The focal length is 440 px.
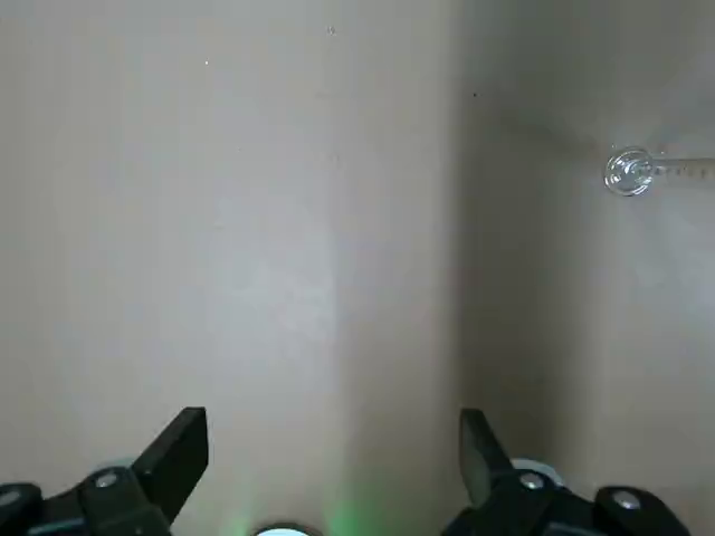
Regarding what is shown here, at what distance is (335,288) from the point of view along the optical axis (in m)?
0.597

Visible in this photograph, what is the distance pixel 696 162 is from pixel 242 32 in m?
0.581

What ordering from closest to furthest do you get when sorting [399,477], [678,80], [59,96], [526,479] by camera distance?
[526,479] → [678,80] → [59,96] → [399,477]

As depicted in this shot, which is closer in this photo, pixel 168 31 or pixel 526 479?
pixel 526 479

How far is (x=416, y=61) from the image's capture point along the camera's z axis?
1.708 ft

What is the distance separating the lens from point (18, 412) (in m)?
0.673

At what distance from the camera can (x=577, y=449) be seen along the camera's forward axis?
25.19 inches

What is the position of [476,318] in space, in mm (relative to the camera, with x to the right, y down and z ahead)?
(161, 62, 598)

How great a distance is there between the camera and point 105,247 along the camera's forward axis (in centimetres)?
59.9

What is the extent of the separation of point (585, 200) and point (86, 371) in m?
0.749

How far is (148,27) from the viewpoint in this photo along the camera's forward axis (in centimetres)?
52.5

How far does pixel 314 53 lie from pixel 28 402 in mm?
672

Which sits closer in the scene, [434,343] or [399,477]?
[434,343]

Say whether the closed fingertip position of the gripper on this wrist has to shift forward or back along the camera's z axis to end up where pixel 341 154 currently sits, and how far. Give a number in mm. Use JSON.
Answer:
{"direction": "forward", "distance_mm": 396}

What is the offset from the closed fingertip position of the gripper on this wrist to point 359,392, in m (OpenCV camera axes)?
(0.008, 0.122, 0.478)

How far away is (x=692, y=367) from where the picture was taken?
0.600m

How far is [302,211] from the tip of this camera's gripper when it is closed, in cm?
44.2

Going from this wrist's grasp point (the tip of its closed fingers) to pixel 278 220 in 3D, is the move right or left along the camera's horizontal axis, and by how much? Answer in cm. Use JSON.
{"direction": "left", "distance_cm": 9.9}

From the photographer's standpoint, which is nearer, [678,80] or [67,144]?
[678,80]

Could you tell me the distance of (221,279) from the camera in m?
0.602

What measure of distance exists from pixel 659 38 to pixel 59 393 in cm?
94.6

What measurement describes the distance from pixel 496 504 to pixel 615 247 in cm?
57.3

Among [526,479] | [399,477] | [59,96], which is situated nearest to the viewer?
[526,479]

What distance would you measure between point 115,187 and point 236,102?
0.661 ft

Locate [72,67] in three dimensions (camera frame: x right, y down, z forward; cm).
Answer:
(-36.2, -26.1, 54.1)

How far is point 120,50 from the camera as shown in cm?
53.3

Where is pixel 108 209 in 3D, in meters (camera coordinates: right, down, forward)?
(-0.340, -0.088, 0.585)
